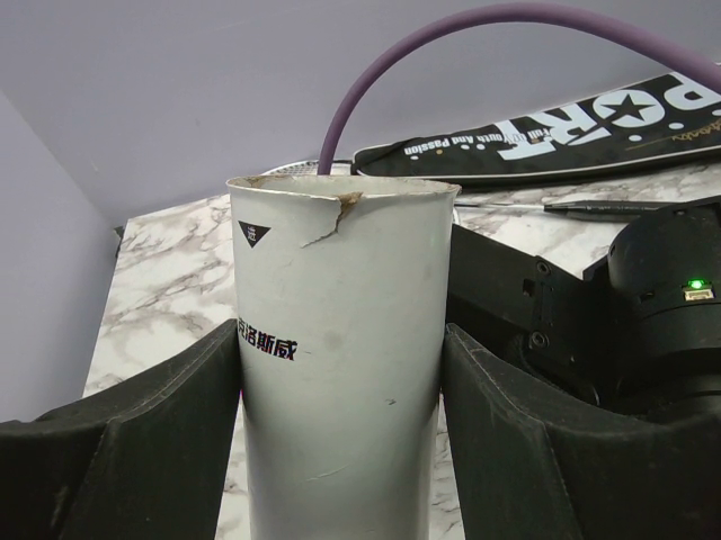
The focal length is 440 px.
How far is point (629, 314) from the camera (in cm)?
15.5
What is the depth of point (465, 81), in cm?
69.6
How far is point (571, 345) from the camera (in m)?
0.17
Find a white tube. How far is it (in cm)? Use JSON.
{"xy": [341, 255], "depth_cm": 10.1}
